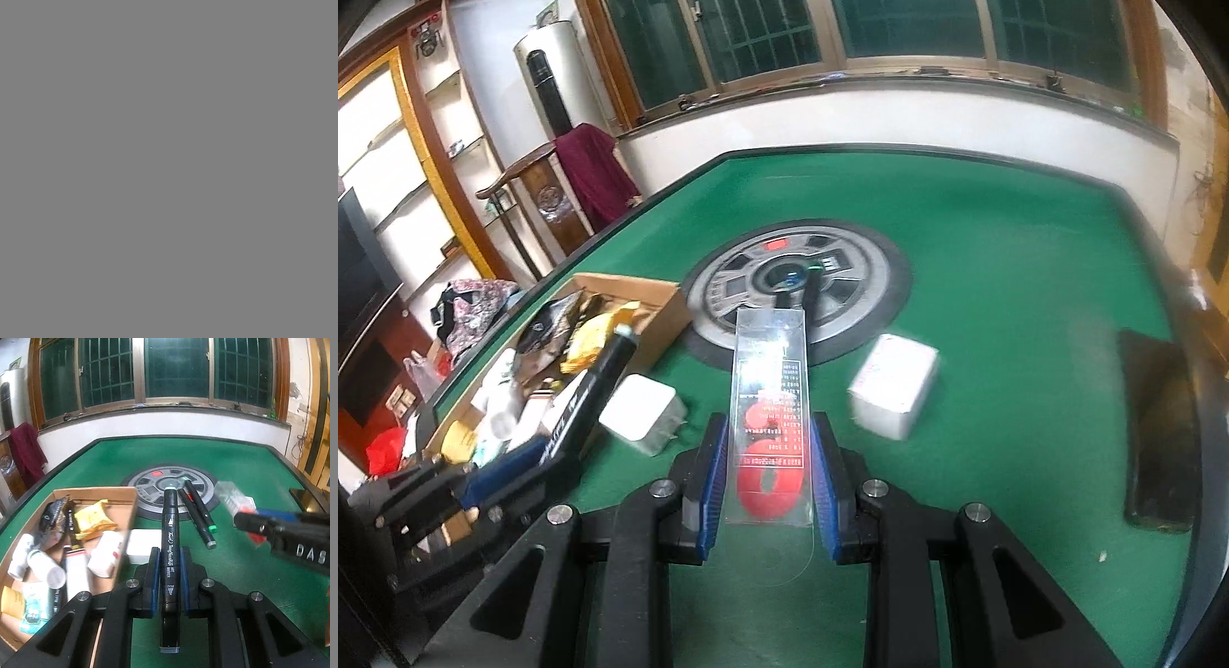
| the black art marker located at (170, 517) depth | 13.1 centimeters |
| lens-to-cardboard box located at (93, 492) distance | 28.2 centimeters |
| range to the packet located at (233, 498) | 17.6 centimeters |
